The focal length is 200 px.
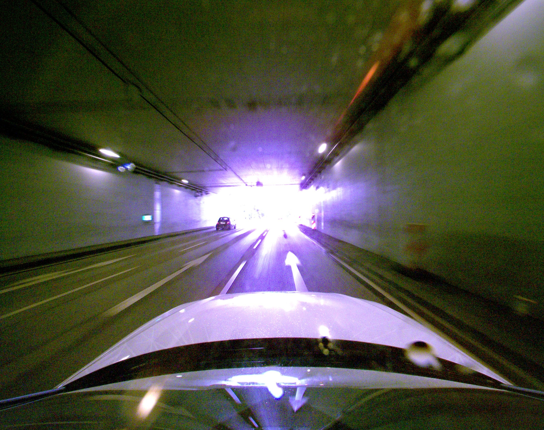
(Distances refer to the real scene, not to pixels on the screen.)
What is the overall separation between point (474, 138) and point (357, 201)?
4.96m

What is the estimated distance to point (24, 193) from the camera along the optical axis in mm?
7446

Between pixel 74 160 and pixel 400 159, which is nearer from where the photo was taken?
pixel 400 159

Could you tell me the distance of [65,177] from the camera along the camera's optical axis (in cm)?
895

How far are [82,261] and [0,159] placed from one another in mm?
4189

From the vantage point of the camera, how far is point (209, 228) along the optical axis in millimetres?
23502

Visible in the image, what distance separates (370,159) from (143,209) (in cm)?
1435

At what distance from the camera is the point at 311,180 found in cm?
1882

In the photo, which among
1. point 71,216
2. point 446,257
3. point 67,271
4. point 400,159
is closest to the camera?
point 446,257

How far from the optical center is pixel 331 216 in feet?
41.1

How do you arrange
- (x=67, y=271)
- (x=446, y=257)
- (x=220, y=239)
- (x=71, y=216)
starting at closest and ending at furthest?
(x=446, y=257)
(x=67, y=271)
(x=71, y=216)
(x=220, y=239)

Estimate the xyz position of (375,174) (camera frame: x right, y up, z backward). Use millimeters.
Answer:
(3291, 1279, -6746)

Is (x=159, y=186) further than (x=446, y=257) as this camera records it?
Yes

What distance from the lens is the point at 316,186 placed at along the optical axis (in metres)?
17.0

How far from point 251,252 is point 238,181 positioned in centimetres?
1381

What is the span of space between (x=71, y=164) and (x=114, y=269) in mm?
6586

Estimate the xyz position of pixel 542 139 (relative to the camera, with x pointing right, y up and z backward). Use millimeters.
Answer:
(3283, 908, -2510)

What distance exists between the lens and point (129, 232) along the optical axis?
12.6 meters

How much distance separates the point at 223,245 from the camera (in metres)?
10.5

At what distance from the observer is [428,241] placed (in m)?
4.44

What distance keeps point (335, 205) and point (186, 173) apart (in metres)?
11.8

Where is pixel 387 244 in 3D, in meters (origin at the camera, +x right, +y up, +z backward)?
(3.35, -0.92, -6.11)

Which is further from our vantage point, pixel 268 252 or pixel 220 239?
pixel 220 239
